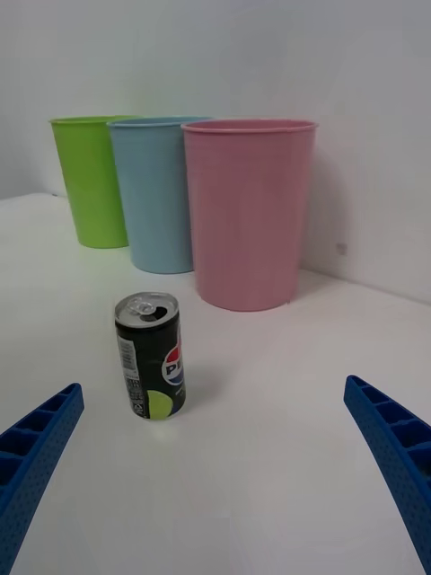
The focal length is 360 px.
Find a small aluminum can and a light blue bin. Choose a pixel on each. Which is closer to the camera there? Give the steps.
Small aluminum can: at (152, 357), depth ≈ 28.1 cm
Light blue bin: at (156, 192), depth ≈ 50.7 cm
Compare the depths: 28.1 < 50.7
Closer: small aluminum can
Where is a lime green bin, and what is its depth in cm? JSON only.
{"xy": [90, 180], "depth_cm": 61.0}
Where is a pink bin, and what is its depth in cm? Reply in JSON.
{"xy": [249, 211], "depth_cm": 40.5}
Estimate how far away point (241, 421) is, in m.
0.312
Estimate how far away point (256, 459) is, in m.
0.278
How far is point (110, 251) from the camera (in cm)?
66.5
